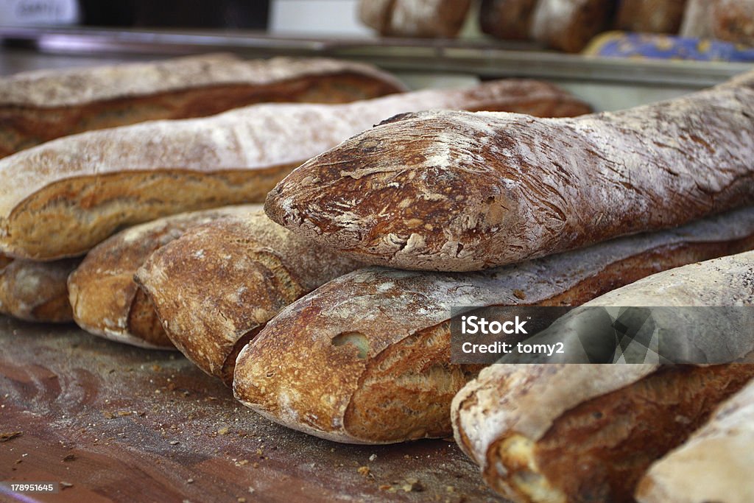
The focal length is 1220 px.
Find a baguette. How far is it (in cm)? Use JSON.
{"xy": [230, 285], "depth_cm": 80.7}
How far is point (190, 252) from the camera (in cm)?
82.6
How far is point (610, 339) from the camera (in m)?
0.670
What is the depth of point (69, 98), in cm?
108.0
